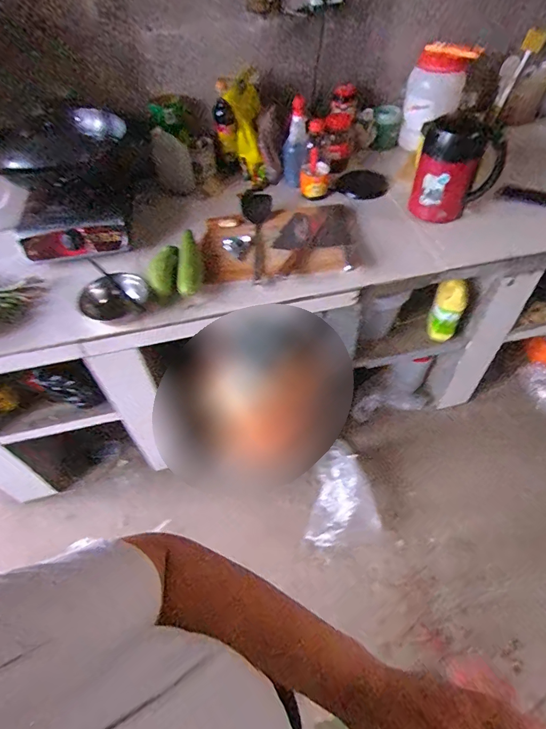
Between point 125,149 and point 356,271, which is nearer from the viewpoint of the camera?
point 356,271

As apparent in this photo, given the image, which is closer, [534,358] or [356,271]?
[356,271]

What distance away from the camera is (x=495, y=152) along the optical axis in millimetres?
1034

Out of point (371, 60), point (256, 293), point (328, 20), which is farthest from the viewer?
point (371, 60)

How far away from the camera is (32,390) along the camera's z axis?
1.126m

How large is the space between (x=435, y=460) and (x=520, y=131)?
1269mm

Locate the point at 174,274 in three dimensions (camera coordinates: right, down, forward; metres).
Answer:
(-0.262, -0.238, 1.078)

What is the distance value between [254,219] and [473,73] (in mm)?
855

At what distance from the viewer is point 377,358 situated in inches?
54.13

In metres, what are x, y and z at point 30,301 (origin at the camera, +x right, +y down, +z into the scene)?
(-0.635, -0.164, 1.065)

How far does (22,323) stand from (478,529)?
153.5 cm

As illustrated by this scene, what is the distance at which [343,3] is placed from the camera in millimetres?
1176

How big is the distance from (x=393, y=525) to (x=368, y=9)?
1.621m

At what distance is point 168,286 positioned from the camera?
3.569 ft

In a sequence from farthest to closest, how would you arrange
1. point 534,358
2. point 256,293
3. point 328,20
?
point 534,358, point 328,20, point 256,293

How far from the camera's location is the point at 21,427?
1217 mm

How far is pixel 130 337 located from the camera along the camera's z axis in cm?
100.9

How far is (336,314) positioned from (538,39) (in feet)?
3.777

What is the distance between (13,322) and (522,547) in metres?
1.697

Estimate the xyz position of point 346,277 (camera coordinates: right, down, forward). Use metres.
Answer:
(0.187, -0.219, 1.029)

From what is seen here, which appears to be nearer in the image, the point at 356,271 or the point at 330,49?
the point at 356,271

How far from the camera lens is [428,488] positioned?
1478 millimetres
